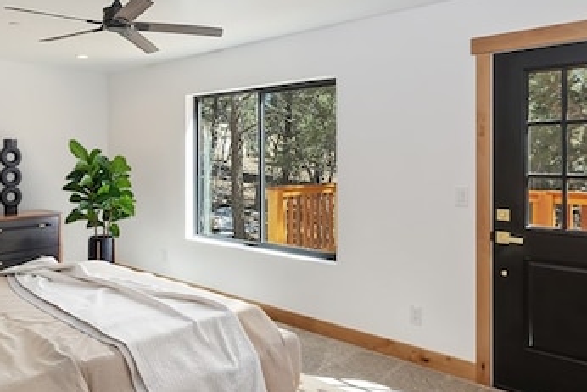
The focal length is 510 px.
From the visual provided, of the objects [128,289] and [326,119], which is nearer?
[128,289]

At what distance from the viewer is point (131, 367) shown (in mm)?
1949

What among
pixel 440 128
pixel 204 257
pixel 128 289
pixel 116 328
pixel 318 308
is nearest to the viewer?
pixel 116 328

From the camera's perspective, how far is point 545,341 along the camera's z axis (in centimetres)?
313

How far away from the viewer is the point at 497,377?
3289 millimetres

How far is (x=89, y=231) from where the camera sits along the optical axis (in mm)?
5654

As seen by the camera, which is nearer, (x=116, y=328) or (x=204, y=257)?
(x=116, y=328)

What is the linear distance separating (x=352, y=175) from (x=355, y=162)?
4.1 inches

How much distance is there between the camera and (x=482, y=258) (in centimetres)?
330

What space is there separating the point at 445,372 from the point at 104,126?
14.4ft

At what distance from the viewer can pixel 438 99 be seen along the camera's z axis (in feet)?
11.2

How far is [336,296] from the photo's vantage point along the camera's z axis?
3982mm

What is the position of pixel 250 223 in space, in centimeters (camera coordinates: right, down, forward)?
(-42, 25, 480)

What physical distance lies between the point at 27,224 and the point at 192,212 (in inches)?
61.7

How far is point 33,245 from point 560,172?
4.32 meters

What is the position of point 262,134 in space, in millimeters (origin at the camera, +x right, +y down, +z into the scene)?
(-303, -566, 4653)

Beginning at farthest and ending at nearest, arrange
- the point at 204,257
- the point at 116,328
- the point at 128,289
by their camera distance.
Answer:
the point at 204,257 > the point at 128,289 > the point at 116,328

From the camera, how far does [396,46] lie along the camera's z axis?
140 inches

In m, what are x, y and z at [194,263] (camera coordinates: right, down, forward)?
(-0.99, 0.66, 4.99)

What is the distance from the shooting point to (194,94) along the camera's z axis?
492cm

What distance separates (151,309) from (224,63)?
2.83 meters

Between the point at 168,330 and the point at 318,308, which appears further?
the point at 318,308

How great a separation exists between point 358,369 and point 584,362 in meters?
1.24
